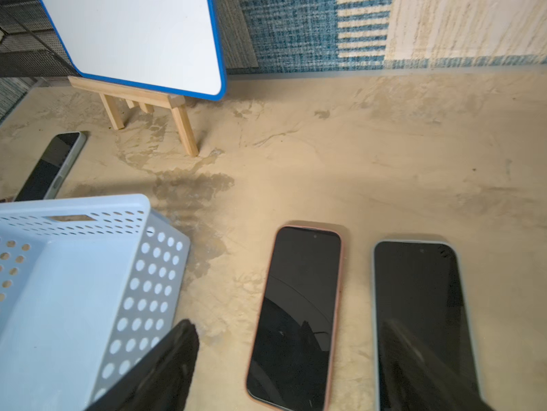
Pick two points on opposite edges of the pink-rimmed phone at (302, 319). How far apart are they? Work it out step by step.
Physical size ≈ 7.3 cm
Opposite edges: (259, 314), (335, 323)
Apparent size = √((335 − 259)² + (323 − 314)²) = 77 px
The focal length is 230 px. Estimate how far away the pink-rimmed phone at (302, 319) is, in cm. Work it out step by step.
Depth = focal length × physical size / apparent size = 230 × 7.3 / 77 = 21.8 cm
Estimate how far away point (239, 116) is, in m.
0.364
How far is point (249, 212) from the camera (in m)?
0.287
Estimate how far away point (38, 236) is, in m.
0.311
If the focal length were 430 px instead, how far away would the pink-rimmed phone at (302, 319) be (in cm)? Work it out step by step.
Depth = focal length × physical size / apparent size = 430 × 7.3 / 77 = 40.8 cm
